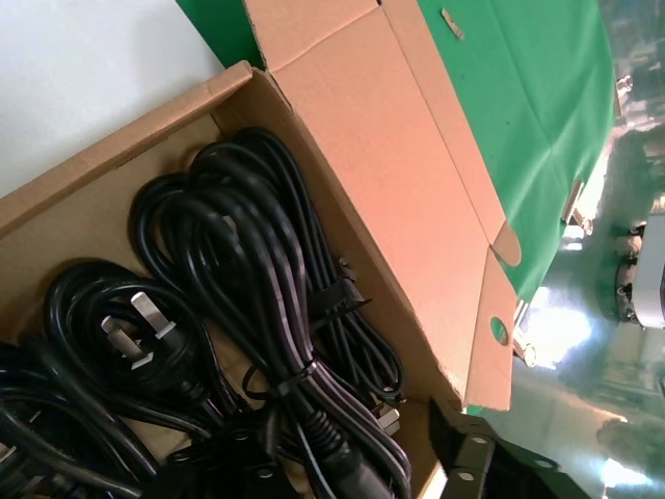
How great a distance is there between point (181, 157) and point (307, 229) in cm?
7.4

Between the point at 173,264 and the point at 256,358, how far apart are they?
0.07 m

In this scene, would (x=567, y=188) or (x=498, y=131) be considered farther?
(x=567, y=188)

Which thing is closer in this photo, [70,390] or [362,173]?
[70,390]

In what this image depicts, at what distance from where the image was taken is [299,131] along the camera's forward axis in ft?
0.63

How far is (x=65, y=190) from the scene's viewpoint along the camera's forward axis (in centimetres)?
14.4

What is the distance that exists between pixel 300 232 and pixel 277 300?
0.05 m

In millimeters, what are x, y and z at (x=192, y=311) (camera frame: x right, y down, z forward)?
(-70, 29, 201)

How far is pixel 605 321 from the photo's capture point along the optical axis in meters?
2.94

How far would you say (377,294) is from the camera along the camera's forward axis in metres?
0.24

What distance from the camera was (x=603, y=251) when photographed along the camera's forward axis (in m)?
2.93

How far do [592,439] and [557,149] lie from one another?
3109 mm

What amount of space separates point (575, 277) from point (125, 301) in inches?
116.58

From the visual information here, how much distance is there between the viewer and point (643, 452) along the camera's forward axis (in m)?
3.49

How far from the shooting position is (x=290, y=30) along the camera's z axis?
0.20 m

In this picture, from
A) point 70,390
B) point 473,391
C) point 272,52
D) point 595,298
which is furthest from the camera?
point 595,298

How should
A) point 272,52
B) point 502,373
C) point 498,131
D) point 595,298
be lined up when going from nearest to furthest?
point 272,52 → point 502,373 → point 498,131 → point 595,298

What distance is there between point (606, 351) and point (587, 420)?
0.54 metres

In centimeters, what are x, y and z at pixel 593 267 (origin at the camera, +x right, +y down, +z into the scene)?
(181.1, 11.0, 282.1)

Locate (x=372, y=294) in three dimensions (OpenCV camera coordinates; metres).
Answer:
(0.022, 0.025, 0.238)

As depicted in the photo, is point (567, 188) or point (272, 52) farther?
point (567, 188)

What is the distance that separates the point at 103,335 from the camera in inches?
7.22

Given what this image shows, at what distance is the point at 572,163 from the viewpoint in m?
0.53
